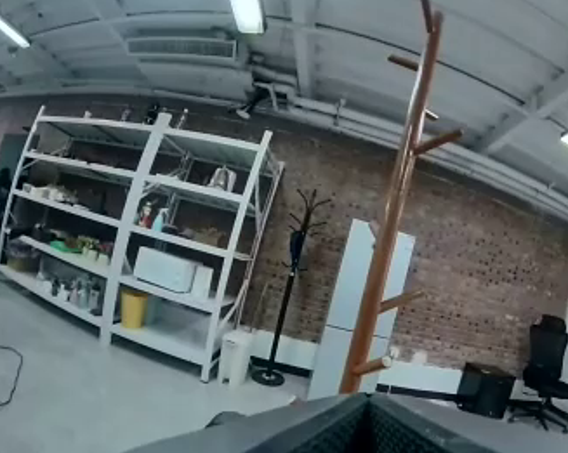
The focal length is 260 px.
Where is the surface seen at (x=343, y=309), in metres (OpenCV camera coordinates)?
(0.407, 0.596, 1.777)

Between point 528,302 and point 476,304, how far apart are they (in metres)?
0.74

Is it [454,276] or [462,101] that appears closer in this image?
[462,101]

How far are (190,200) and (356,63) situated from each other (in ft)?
6.49

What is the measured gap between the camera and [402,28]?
5.117 ft

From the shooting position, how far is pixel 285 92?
7.763ft

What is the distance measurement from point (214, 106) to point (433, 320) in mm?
3231

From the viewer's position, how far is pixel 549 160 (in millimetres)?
1835

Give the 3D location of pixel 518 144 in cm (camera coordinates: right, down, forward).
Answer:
(223.8, -93.7, 192.9)

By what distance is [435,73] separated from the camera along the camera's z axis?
5.883ft

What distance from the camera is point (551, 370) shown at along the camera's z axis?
146.7 cm

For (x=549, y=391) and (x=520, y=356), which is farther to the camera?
(x=520, y=356)

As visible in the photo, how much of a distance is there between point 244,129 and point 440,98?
1.93m

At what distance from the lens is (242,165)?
8.498ft

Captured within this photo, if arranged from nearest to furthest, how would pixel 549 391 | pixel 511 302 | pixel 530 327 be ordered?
1. pixel 549 391
2. pixel 530 327
3. pixel 511 302

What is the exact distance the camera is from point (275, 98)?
8.076ft

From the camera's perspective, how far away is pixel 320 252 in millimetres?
2437

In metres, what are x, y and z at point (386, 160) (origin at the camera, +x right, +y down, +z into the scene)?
(1.002, -0.698, 2.514)

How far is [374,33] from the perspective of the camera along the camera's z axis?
1.72m

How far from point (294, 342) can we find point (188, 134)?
2.01 metres

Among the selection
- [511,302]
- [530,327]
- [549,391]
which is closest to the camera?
[549,391]

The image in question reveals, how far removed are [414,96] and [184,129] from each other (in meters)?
2.89
